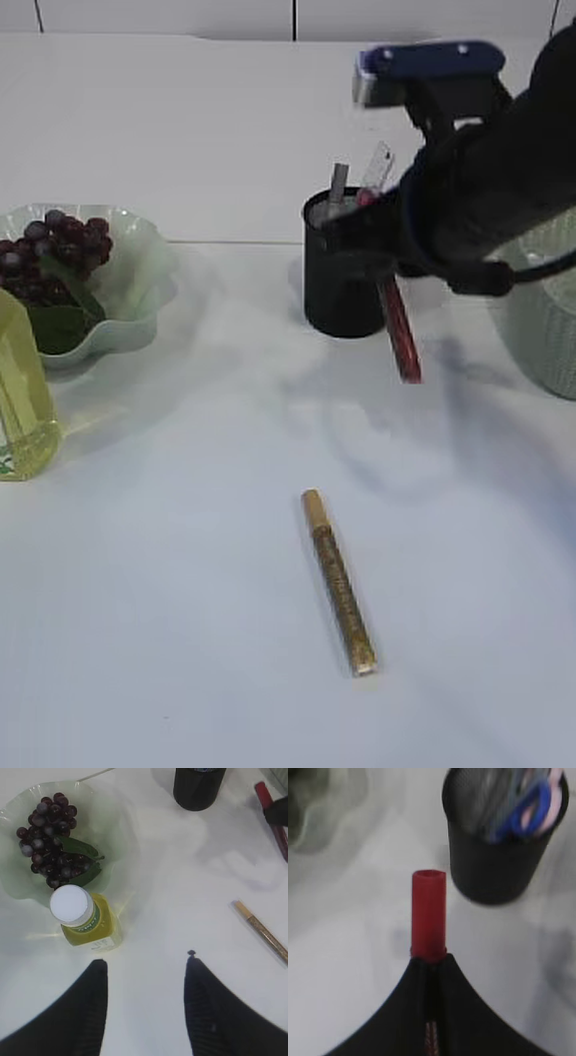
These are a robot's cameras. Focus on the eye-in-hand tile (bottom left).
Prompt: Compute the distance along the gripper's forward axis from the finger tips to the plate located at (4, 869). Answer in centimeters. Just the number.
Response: 35.3

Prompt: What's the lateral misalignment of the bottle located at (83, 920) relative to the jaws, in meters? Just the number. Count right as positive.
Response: -0.061

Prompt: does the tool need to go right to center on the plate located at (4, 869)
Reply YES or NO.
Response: NO

